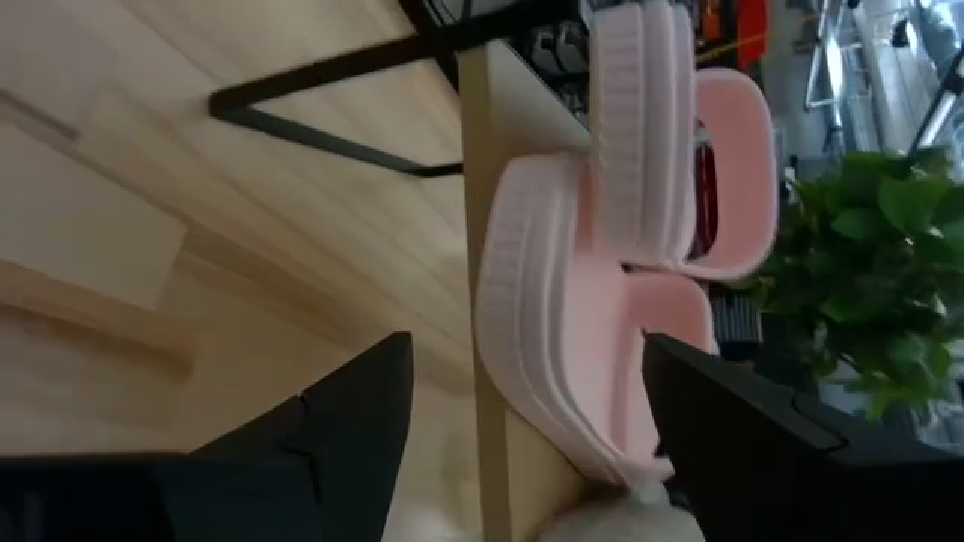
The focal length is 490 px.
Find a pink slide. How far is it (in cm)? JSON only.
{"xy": [594, 211], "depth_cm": 15.0}
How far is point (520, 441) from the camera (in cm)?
18.0
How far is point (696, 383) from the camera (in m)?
0.08
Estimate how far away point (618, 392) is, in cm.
20.2
